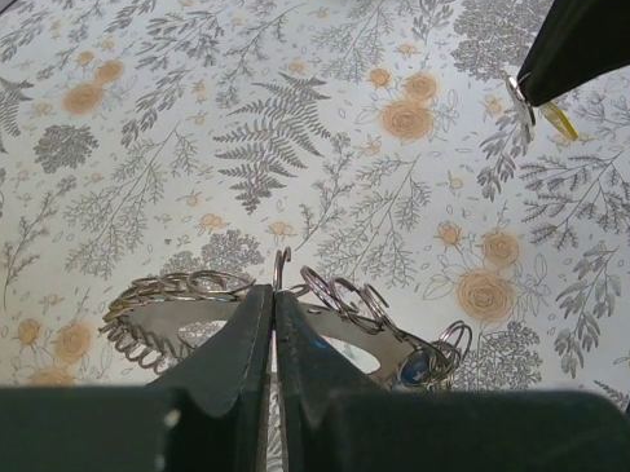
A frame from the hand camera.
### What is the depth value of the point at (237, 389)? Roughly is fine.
The point at (237, 389) sits about 7 cm away.

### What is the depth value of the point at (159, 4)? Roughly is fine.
The point at (159, 4) sits about 55 cm away.

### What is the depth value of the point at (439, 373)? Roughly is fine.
The point at (439, 373) sits about 19 cm away.

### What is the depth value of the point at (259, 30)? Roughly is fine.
The point at (259, 30) sits about 52 cm away.

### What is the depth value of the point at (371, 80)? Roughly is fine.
The point at (371, 80) sits about 48 cm away.

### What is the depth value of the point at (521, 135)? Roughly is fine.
The point at (521, 135) sits about 45 cm away.

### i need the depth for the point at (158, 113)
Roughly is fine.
Somewhere near 48 cm.

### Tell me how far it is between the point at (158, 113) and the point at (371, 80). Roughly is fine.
About 20 cm apart.

